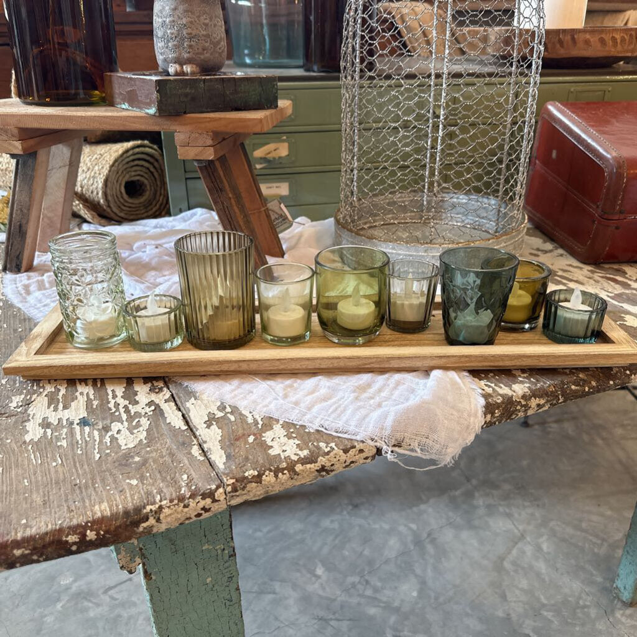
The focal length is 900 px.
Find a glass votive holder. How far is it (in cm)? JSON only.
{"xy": [216, 288], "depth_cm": 83.1}
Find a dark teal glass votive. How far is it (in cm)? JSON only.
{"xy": [474, 293], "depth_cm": 82.9}
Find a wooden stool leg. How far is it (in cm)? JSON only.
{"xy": [241, 201], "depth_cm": 108.0}
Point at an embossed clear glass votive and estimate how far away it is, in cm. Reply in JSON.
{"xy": [89, 287], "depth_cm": 86.0}
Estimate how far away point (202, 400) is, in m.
0.807
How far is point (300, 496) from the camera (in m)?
1.380
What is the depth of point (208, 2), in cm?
93.5
